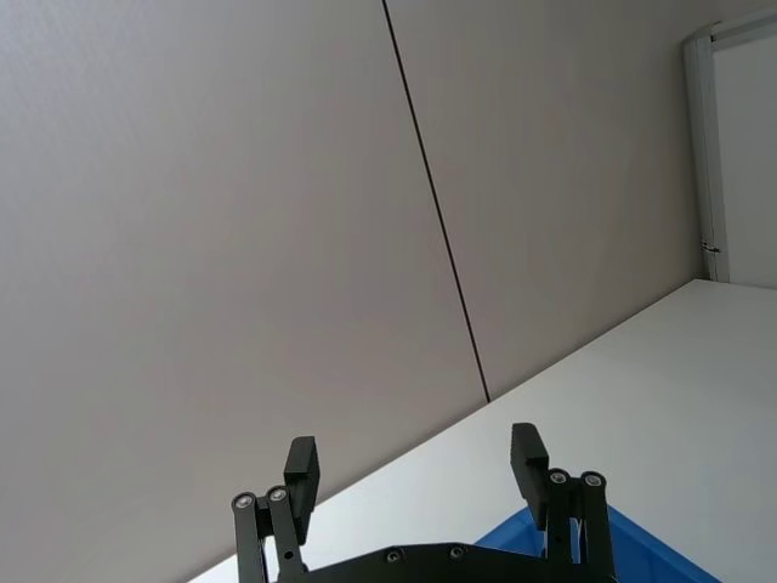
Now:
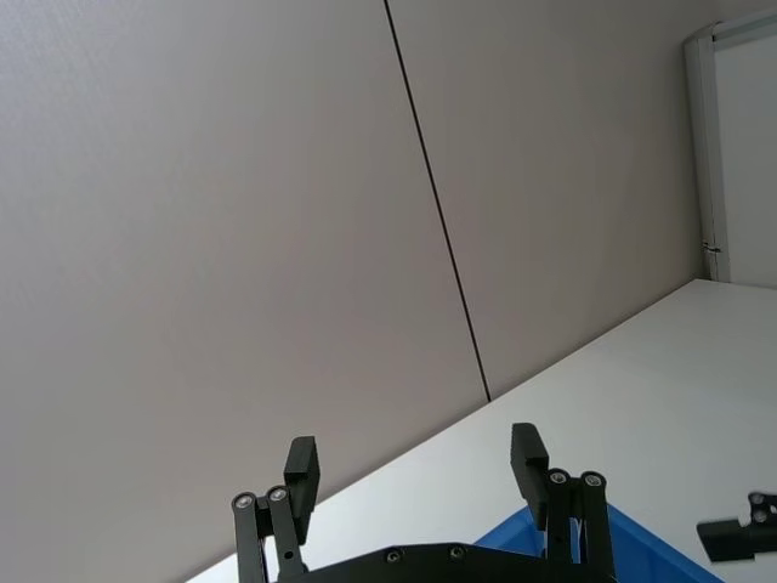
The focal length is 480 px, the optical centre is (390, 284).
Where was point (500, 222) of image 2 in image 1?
[500, 223]
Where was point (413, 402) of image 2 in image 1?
[412, 403]
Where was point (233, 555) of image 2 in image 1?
[233, 556]
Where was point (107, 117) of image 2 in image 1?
[106, 118]
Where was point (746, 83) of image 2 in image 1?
[744, 83]
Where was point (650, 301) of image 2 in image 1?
[649, 302]
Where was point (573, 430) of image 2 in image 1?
[573, 431]
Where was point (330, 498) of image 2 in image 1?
[330, 498]
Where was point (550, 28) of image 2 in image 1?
[549, 29]
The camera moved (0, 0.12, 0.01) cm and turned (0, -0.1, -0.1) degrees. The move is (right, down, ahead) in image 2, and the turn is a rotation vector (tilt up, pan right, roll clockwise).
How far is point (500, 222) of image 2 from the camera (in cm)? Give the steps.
Same point in image 1: (500, 223)
Lens distortion: small
With the camera's turn undone = (500, 223) rotated by (0, 0.1, 0.1) degrees = (501, 223)
Disparity in x = 501 - 500 = 1 px, too small to triangulate
Depth ~ 57.1 cm
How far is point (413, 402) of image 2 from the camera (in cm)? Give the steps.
Same point in image 1: (412, 403)
Lens distortion: small
With the camera's turn undone = (412, 403) rotated by (0, 0.1, 0.1) degrees = (413, 403)
Disparity in y = 403 - 402 = 1 px, too small to triangulate
Depth ~ 55.5 cm
